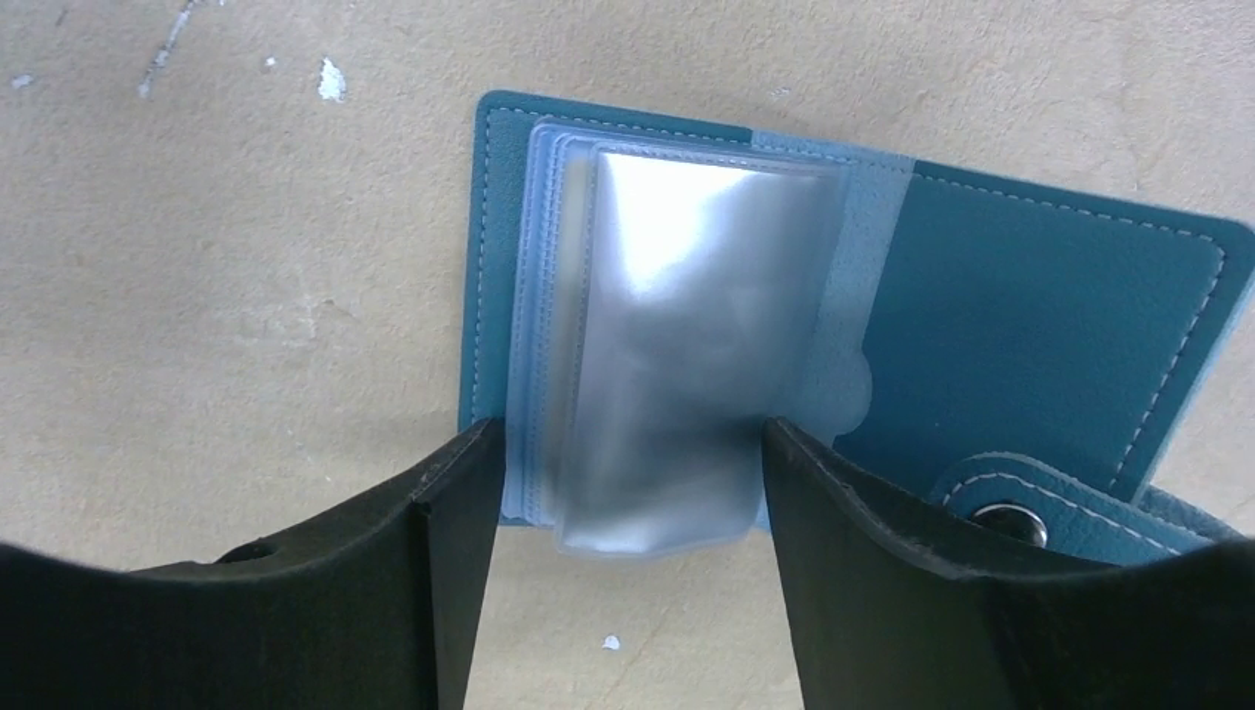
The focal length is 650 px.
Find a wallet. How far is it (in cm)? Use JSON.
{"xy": [1013, 321], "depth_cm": 13.4}
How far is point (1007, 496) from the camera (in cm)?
13.3
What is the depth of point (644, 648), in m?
0.197
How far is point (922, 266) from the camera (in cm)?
13.7
